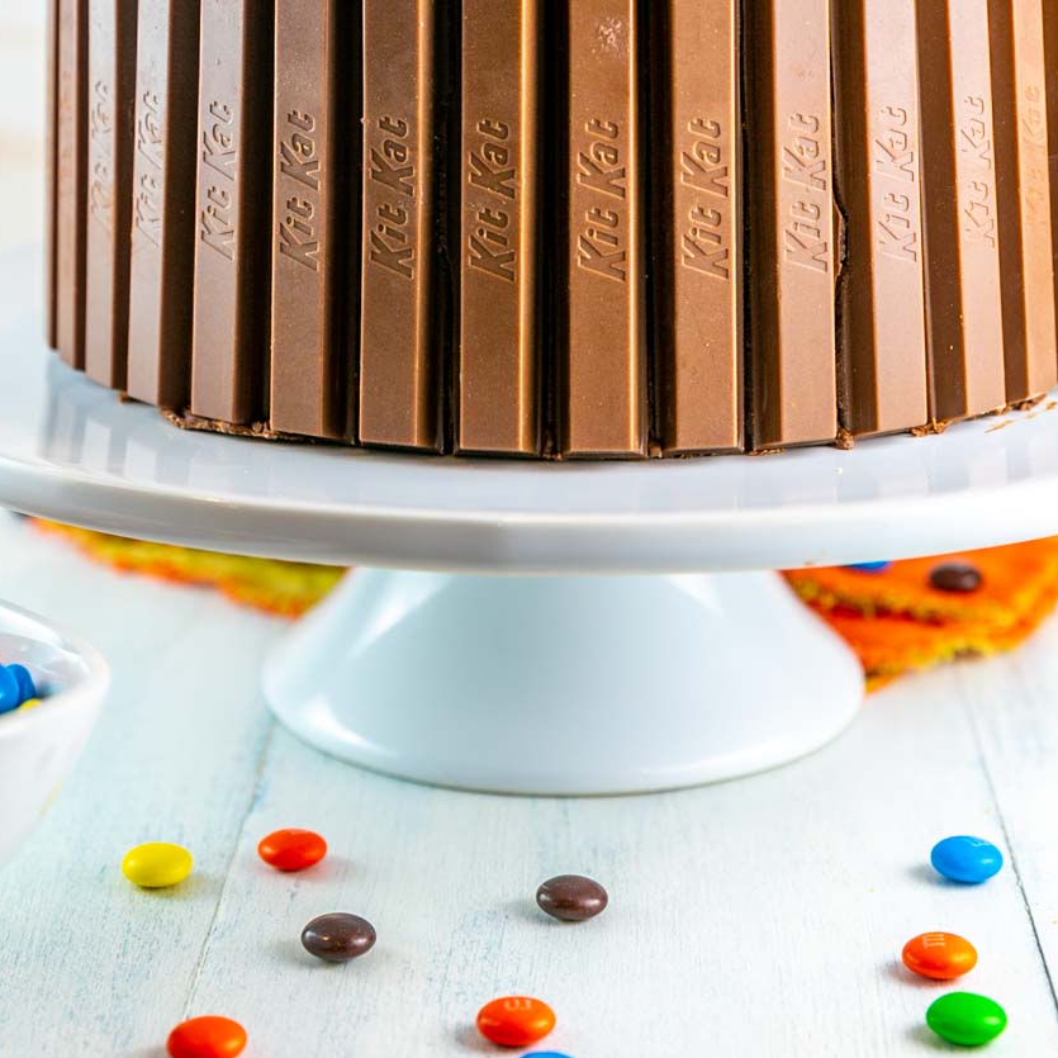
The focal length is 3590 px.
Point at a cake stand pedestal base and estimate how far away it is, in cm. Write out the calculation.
Pixel: (565, 679)
Edge pixels: (264, 679), (862, 679)
Size in the image = 862 - 264 = 598 px
True size ≈ 11.5 cm
Distance = focal length * true size / size in the image = 3590 * 11.5 / 598 = 69.0 cm
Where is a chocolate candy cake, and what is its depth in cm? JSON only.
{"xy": [586, 129], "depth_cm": 61.2}
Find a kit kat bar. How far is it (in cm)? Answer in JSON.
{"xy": [599, 198], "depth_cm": 61.3}
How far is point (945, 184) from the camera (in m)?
0.632
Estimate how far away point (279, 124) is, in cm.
62.4
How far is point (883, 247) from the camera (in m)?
0.627
